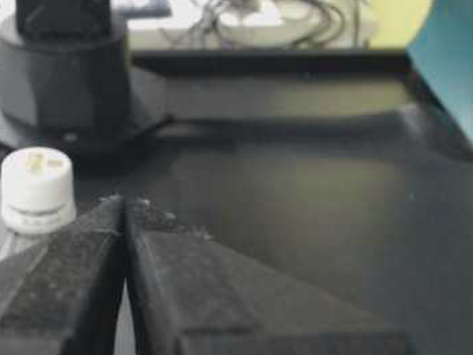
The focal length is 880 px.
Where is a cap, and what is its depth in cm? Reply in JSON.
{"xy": [35, 190], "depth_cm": 37.2}
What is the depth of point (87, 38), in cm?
74.4
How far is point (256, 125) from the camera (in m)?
0.86
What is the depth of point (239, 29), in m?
1.15
